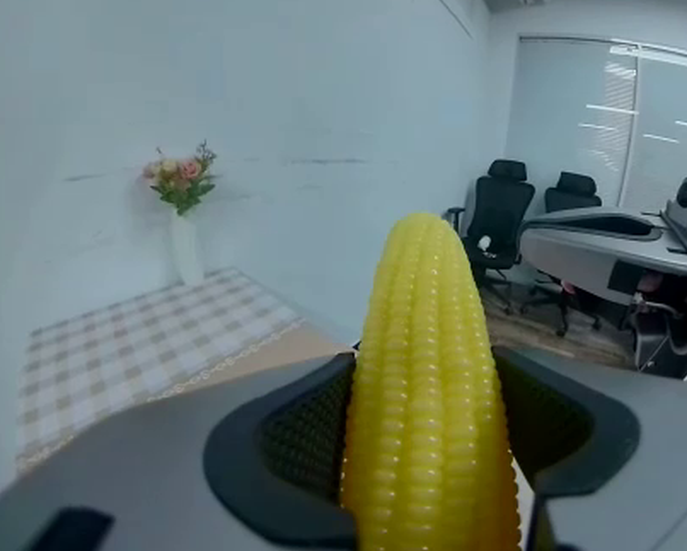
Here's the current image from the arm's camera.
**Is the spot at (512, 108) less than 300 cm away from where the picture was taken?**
Yes

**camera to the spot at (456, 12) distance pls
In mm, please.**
988 mm

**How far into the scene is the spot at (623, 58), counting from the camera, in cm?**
75.3 cm

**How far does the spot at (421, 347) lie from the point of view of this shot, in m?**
0.075 m

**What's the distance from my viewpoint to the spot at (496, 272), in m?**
1.940 m

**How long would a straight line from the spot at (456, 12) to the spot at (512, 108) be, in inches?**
37.3 in

